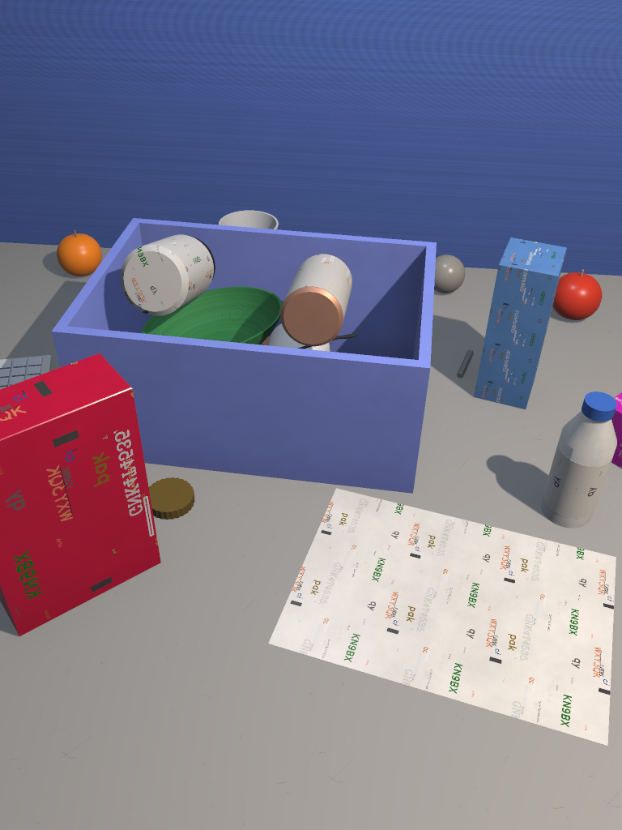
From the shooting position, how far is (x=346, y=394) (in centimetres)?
78.9

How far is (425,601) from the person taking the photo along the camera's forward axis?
752 millimetres

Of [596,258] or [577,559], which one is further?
[596,258]

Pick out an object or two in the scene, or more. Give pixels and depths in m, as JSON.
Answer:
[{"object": "can", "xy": [317, 301], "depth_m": 0.805}]

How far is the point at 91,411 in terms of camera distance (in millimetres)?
629

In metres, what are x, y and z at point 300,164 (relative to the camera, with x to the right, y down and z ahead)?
(-0.019, -0.463, 1.452)

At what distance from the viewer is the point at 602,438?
757mm

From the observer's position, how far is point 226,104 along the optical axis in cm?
139.4

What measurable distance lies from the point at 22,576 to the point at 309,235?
52.0 centimetres

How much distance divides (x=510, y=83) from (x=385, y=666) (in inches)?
41.16

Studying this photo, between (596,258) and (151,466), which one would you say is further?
(596,258)

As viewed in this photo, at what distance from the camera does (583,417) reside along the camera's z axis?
29.95 inches

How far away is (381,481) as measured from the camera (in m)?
0.859

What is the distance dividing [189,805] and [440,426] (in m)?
0.514

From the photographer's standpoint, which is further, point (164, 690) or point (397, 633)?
point (397, 633)

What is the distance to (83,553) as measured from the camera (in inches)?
27.89

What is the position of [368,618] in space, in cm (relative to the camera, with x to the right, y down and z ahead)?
(5.3, 19.0, 73.6)

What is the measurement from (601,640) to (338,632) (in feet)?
0.791
